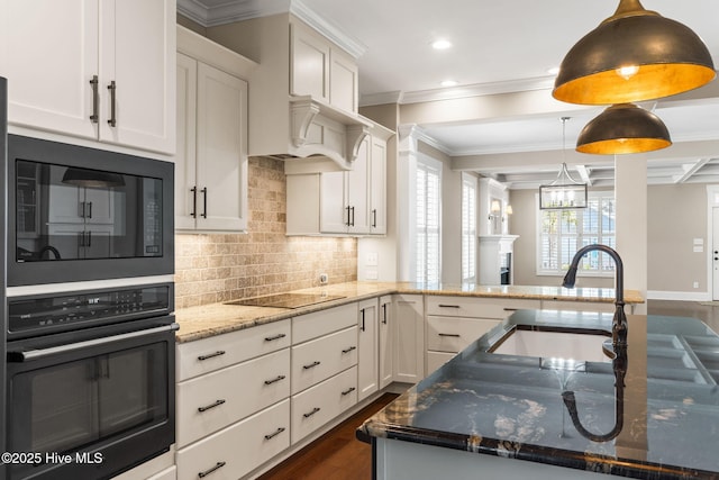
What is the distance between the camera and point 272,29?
3.33 m

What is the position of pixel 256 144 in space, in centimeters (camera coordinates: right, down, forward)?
(-62, -58, 326)

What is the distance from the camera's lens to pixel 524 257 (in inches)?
492

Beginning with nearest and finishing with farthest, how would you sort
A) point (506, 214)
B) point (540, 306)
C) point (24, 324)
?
point (24, 324), point (540, 306), point (506, 214)

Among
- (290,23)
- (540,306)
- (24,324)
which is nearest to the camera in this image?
(24,324)

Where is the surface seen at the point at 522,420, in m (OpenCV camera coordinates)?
(0.34, 0.37, 1.12)

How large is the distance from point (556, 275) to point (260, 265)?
9880 mm

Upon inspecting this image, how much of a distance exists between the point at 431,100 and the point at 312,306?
2.67m

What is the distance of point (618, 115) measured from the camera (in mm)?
2141

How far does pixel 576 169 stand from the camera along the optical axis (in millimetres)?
9266

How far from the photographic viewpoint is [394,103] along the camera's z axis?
5160 millimetres

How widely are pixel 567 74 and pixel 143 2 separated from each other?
1583 millimetres

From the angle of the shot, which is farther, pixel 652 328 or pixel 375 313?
pixel 375 313

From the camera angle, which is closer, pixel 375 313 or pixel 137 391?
pixel 137 391

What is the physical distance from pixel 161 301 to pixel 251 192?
5.18ft

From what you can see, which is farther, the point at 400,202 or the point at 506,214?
the point at 506,214

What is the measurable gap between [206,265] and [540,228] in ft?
34.1

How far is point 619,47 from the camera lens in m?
1.35

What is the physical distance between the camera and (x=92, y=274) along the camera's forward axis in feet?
6.05

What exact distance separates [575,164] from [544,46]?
434 cm

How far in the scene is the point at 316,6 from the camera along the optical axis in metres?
3.33

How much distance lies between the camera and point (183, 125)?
276 centimetres

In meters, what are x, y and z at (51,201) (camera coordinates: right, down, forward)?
(-0.97, -0.12, 1.70)
